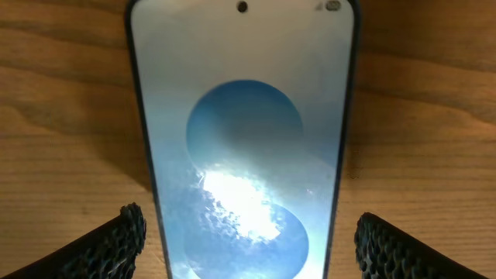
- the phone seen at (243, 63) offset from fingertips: left 0.0 in, up 2.3 in, forward 0.7 in
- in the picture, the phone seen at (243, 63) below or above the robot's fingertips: above
